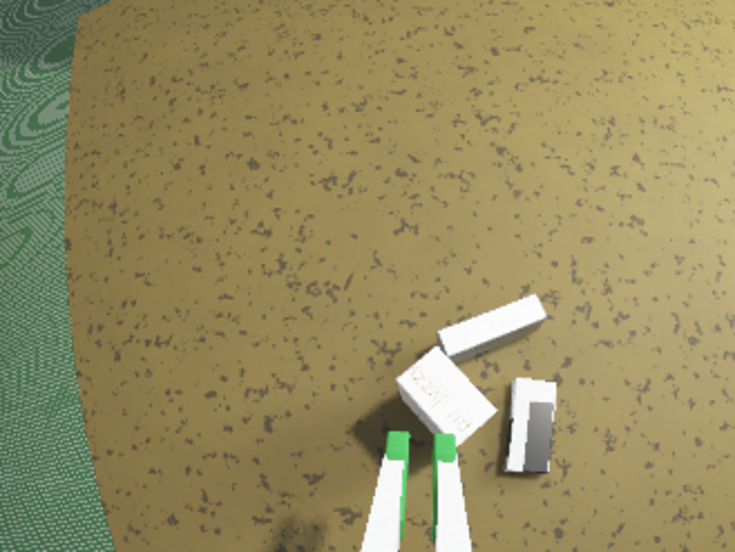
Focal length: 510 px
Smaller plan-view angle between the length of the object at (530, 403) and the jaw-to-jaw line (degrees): 84 degrees
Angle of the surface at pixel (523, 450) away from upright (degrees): 90 degrees
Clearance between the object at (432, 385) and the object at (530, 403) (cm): 1.6 cm
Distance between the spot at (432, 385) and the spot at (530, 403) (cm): 8.0 cm
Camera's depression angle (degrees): 67 degrees
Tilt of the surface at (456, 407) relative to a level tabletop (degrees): 0 degrees
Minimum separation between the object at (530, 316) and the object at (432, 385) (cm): 0.7 cm
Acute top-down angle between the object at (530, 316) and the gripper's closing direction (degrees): 23 degrees
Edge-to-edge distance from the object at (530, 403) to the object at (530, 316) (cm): 2.4 cm
